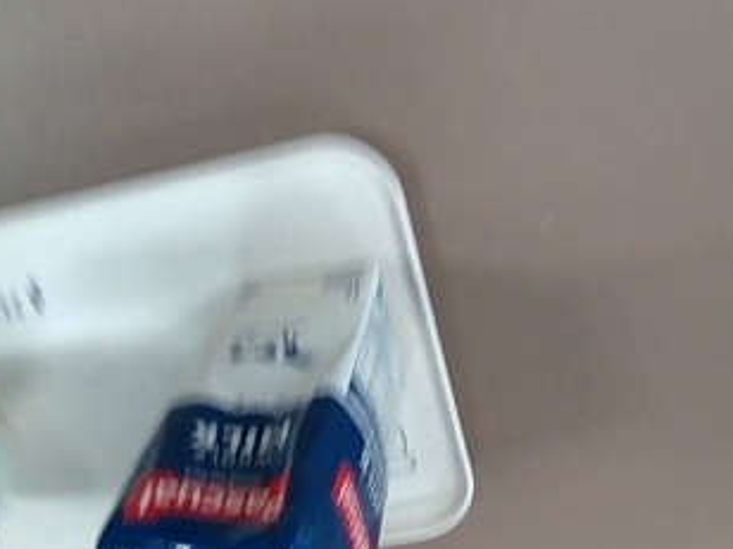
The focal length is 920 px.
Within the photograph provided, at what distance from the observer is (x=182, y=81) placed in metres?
0.429

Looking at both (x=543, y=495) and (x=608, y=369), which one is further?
(x=543, y=495)

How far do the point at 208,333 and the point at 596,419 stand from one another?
0.672 feet

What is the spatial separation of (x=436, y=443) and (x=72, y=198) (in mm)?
218

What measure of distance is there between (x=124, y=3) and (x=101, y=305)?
147 millimetres

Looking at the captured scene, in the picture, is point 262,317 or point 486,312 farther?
point 486,312

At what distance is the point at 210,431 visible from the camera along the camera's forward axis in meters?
0.319

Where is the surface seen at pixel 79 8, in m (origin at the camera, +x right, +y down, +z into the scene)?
(-0.126, -0.116, 0.422)

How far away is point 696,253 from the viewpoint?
0.431m

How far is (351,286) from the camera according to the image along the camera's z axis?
431mm

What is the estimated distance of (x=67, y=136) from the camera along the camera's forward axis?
0.444m

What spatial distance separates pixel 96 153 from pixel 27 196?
4.3 cm

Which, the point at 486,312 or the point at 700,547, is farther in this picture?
the point at 700,547

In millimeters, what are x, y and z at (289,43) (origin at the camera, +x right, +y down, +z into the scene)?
(-34, -101, 418)

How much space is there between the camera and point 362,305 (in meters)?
0.410

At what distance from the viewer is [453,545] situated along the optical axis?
511 millimetres

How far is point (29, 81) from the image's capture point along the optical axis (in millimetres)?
437

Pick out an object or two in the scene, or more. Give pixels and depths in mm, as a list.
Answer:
- milk [251, 543]: 270 mm
